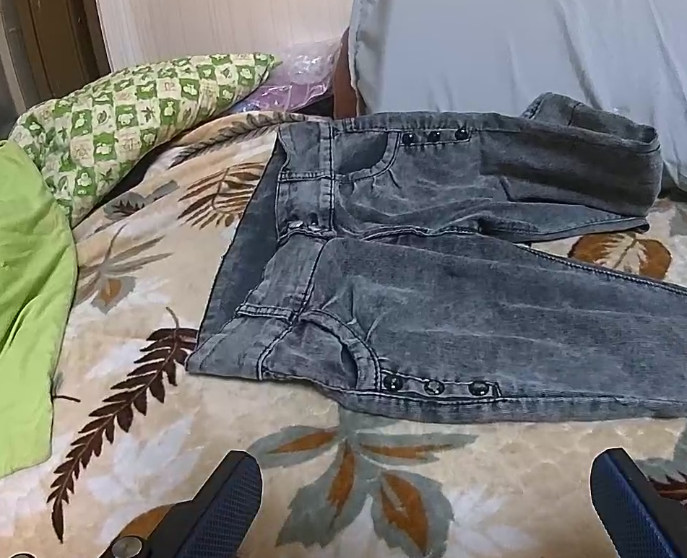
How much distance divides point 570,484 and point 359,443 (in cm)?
15.8

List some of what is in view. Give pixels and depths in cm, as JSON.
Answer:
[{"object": "leaf-patterned blanket", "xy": [406, 522], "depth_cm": 26.2}, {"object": "grey-blue pillow", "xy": [558, 53], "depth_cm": 51.0}, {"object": "green checked pillow", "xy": [131, 128], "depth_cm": 61.2}]

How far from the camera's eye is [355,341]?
1.164ft

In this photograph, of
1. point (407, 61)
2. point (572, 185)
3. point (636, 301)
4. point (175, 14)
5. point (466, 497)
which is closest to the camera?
point (466, 497)

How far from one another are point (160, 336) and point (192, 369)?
0.073m

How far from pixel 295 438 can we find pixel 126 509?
0.497 ft

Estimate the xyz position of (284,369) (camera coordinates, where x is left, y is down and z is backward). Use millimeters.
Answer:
(46, 68, -337)

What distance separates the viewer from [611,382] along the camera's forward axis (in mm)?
312

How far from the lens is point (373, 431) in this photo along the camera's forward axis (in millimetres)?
319

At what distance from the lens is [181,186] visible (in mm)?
633

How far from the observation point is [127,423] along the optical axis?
343 millimetres

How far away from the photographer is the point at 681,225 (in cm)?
47.8

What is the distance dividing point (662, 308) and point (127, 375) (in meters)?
0.527

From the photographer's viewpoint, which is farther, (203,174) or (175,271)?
(203,174)

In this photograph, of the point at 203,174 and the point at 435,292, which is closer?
the point at 435,292

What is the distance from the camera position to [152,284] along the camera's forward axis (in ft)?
1.579

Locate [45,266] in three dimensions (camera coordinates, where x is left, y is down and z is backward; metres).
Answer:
(0.373, -0.027, -0.464)

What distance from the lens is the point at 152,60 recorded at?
105.5 cm
